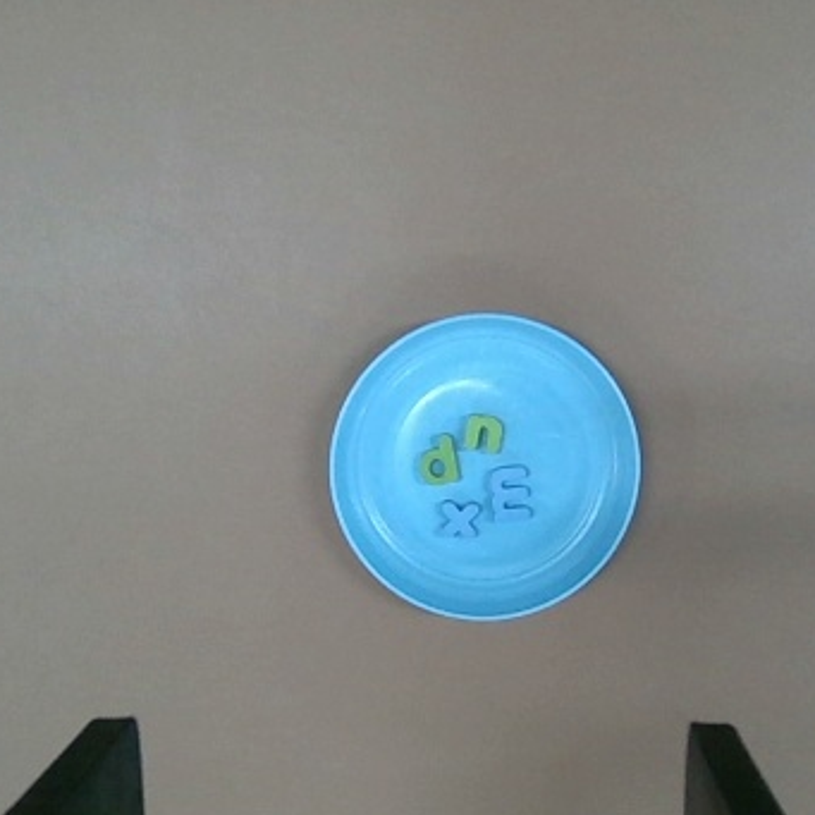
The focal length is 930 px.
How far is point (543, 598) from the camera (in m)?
0.61
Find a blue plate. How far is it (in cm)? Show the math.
Pixel: (488, 440)
Edges: (331, 466), (639, 466)
Size in pixels = 639 - 331 = 308 px
Physical size ≈ 20.0 cm
Distance from the camera = focal length · physical size / size in pixels = 930 · 20.0 / 308 = 60.4 cm
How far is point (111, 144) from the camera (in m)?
0.59
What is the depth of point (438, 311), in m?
0.61
